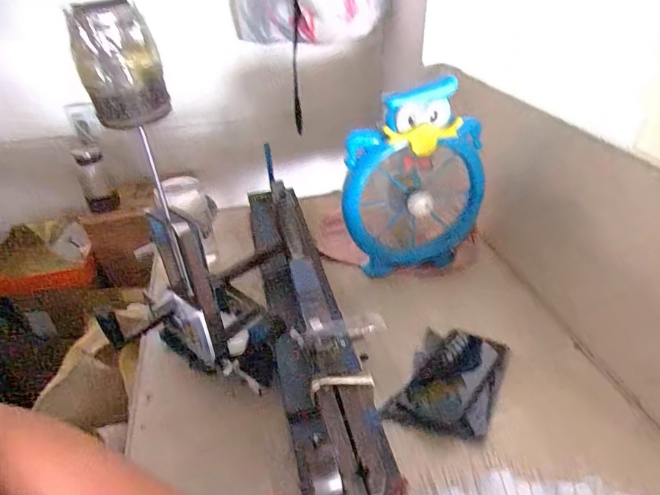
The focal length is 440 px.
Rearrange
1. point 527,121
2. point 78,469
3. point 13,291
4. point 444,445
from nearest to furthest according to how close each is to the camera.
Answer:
1. point 78,469
2. point 444,445
3. point 527,121
4. point 13,291

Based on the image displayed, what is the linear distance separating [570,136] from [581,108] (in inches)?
35.66

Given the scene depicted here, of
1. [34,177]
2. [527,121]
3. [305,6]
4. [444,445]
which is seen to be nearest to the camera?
[444,445]

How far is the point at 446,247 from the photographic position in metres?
0.754

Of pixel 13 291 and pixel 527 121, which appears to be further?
pixel 13 291

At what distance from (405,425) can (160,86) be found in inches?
18.01

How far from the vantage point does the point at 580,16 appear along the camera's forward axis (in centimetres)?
120.2

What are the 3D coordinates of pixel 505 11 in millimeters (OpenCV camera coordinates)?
(423, -571, 1084)

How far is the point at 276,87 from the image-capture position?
1190mm

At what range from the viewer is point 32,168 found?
1.241 m

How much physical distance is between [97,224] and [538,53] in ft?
4.187

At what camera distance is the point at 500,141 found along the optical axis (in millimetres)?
727

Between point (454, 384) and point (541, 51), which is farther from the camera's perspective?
point (541, 51)

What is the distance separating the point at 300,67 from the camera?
111.9cm

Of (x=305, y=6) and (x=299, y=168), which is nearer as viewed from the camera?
(x=305, y=6)

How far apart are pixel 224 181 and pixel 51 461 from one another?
4.184 ft

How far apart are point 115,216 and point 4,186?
440mm

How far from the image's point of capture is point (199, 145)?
130.7 cm

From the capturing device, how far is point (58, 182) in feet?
4.139

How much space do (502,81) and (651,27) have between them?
1.586 feet

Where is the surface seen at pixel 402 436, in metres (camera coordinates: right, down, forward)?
(0.087, 0.228, 0.537)

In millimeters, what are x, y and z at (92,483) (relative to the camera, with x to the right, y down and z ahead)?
(-181, 180, 330)

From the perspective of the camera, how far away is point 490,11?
3.459 feet
